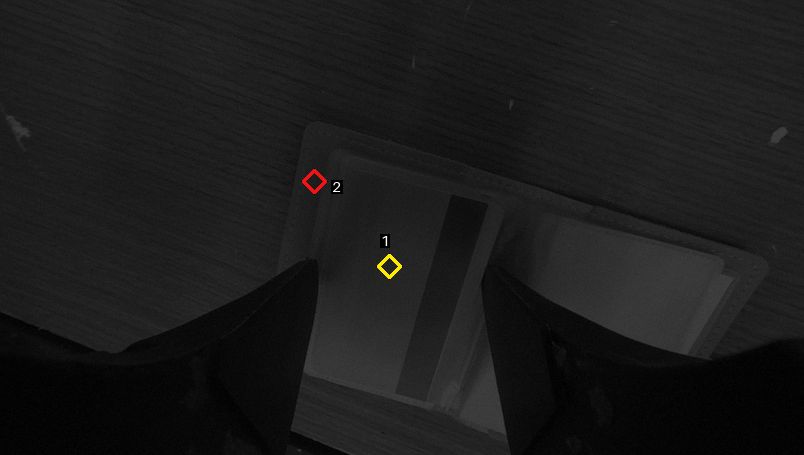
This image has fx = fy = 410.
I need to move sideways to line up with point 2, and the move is 3 cm left.
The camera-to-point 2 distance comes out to 15 cm.
